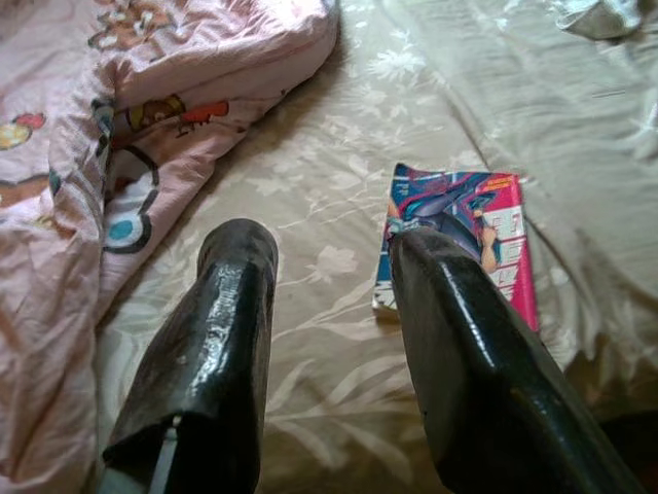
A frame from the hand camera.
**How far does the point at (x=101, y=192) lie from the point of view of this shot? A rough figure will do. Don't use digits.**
Thirty-five centimetres

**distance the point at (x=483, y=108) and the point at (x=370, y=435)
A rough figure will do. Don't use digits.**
Forty centimetres

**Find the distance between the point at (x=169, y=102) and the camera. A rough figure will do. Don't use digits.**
Forty-three centimetres

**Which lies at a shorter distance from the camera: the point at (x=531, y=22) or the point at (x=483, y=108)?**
The point at (x=483, y=108)

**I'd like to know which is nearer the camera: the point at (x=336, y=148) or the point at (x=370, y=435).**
The point at (x=370, y=435)

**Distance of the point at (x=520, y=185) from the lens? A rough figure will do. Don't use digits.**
Forty centimetres

